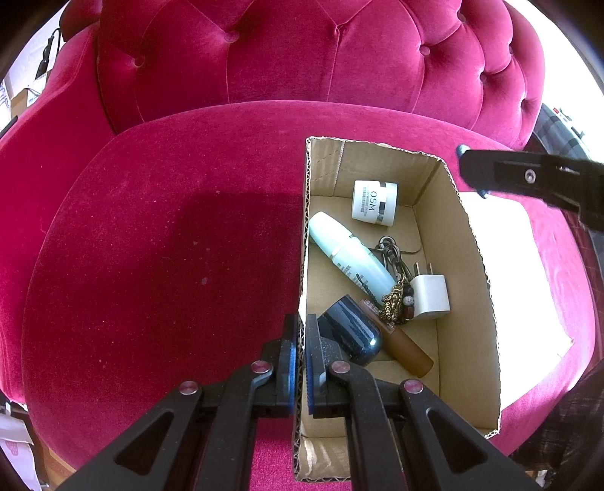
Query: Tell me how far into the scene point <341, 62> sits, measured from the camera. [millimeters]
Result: 294 millimeters
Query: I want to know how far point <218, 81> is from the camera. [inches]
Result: 11.6 inches
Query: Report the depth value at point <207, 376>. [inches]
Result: 5.7 inches
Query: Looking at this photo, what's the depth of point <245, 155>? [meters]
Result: 0.256 meters
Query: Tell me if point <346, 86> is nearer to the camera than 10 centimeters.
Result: no
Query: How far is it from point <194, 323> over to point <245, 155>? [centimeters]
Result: 19.8 centimeters
